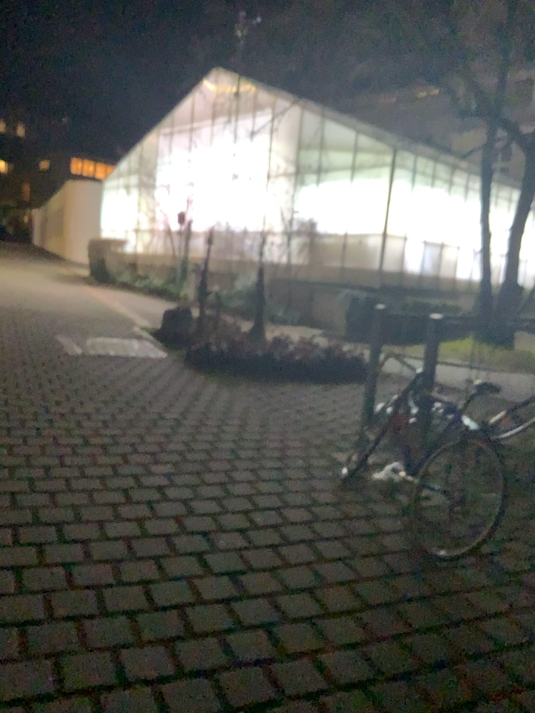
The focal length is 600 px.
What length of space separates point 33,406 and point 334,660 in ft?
11.1

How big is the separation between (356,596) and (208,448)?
1.94 metres

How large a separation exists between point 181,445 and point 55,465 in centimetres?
95

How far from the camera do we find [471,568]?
3045 mm

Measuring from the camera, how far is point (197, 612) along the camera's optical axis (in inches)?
94.3

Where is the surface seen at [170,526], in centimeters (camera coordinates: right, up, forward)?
(-49, -91, 308)

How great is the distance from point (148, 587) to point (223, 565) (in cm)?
39

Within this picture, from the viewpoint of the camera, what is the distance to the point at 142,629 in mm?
2246

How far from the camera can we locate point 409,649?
235cm

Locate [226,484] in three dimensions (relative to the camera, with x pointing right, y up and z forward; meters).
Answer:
(-0.25, -0.84, 3.74)

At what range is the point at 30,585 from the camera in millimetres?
2434

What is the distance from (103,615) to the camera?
7.53 feet

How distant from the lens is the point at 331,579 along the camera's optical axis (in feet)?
9.10

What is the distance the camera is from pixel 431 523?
3500 mm

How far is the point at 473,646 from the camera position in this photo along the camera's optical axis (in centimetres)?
241

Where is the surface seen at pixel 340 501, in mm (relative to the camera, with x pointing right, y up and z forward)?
(449, -932, 3670)
